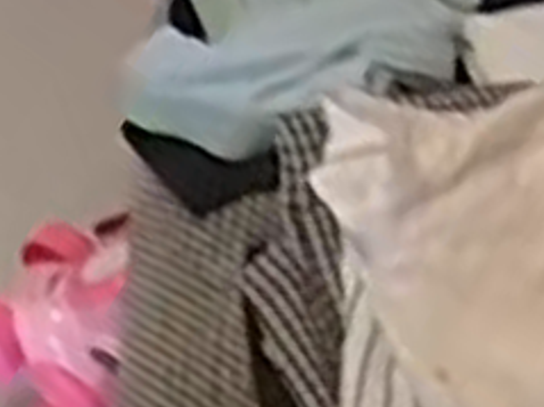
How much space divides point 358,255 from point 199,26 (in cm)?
28.9

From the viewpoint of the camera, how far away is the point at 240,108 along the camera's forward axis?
2.595 feet

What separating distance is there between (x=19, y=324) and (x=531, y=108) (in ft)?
1.935

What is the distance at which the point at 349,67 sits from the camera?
785 mm

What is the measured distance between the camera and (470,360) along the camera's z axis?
0.557 metres

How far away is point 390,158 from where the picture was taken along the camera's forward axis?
1.953 feet

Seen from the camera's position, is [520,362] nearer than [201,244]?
Yes

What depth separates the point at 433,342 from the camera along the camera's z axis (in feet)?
1.846

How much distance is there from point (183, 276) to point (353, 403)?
23.2cm

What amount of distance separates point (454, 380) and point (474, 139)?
89 millimetres

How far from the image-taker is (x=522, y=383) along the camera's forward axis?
0.551 m

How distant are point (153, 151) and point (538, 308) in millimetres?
309

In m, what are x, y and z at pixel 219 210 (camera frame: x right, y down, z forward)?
(-0.024, 0.003, 0.788)

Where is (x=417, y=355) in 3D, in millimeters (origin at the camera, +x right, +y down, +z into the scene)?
(48, 50, 564)

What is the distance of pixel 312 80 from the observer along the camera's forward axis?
0.781 metres

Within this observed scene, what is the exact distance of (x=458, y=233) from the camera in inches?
23.02

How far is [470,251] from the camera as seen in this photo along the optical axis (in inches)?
22.84

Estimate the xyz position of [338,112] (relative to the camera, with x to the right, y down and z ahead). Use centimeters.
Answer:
(2.3, -3.2, 60.3)

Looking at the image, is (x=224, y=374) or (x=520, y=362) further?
(x=224, y=374)

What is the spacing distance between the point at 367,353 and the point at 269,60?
0.247 meters
